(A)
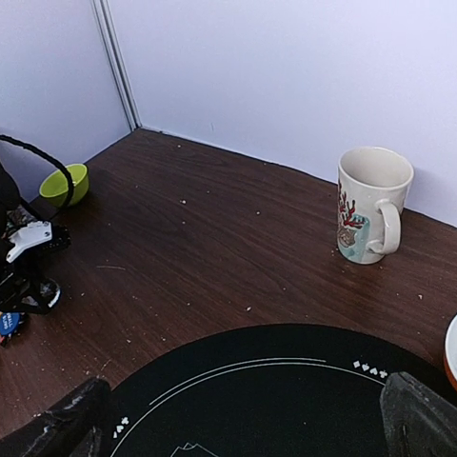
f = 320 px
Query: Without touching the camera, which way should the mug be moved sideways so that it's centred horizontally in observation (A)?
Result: left
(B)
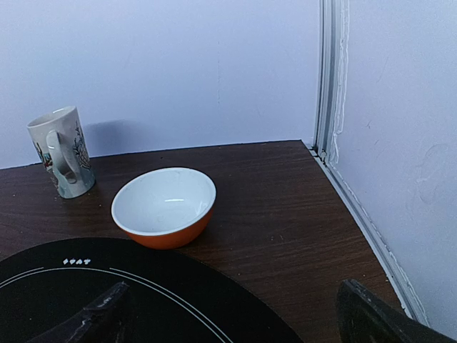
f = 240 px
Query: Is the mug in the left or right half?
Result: left
